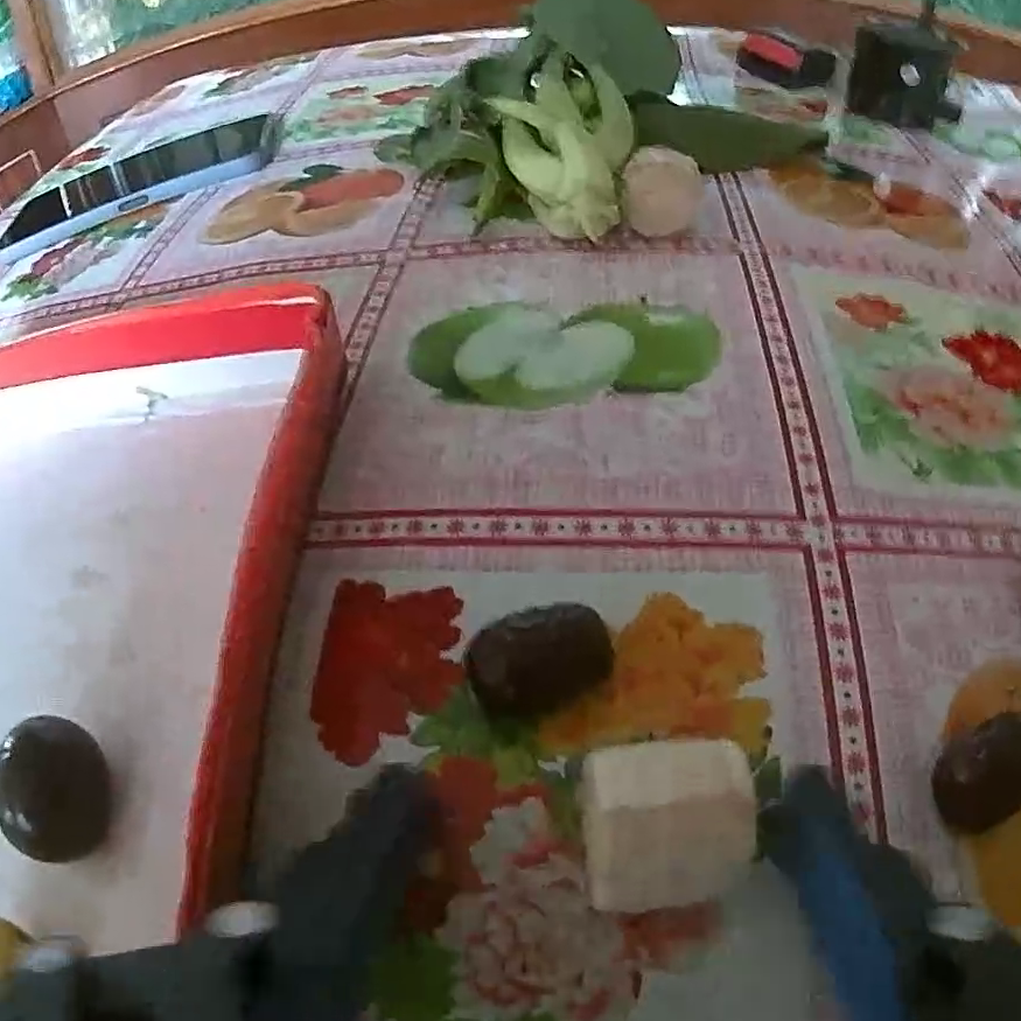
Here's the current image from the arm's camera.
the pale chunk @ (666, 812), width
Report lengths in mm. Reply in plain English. The width across the pale chunk @ (666, 812) works out to 25 millimeters.
